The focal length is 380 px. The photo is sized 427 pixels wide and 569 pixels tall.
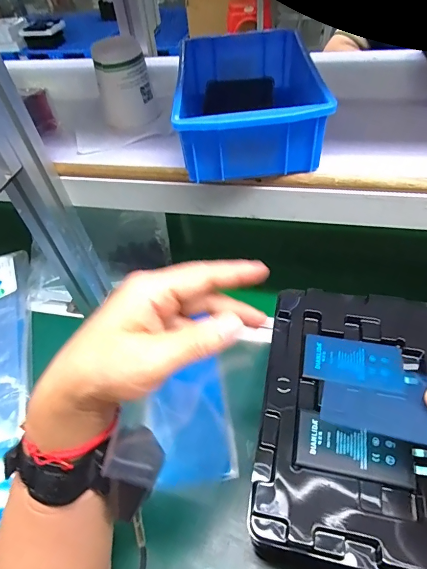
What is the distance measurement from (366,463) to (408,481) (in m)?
0.030

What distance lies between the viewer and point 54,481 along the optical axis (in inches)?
9.63

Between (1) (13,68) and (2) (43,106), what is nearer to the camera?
(2) (43,106)

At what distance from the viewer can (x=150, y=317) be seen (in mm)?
219

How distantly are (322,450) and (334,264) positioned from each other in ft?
1.407

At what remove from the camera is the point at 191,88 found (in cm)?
44.8

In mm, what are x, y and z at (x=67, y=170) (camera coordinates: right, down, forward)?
(-154, -121, 399)

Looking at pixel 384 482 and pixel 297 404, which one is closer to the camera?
pixel 384 482

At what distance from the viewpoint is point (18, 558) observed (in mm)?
276

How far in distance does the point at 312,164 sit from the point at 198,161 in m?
0.102

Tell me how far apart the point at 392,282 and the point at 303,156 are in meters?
0.419

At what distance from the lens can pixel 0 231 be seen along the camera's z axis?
0.960 meters

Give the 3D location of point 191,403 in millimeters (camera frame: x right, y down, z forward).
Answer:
(-25, 133, 425)

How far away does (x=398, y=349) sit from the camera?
34.0cm

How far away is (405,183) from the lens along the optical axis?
334 mm

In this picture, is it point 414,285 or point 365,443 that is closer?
point 365,443

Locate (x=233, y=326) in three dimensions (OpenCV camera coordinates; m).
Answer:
(0.012, 0.024, 0.220)

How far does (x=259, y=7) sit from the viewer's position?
7.348ft

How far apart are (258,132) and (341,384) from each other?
0.223 metres

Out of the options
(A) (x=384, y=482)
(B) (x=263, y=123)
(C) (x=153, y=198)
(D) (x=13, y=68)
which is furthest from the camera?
(D) (x=13, y=68)

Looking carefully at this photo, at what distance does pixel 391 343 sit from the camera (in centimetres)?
34.2

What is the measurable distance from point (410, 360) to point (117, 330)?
0.259 metres

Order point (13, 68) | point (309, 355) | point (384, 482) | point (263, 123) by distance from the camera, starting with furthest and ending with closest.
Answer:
1. point (13, 68)
2. point (309, 355)
3. point (263, 123)
4. point (384, 482)
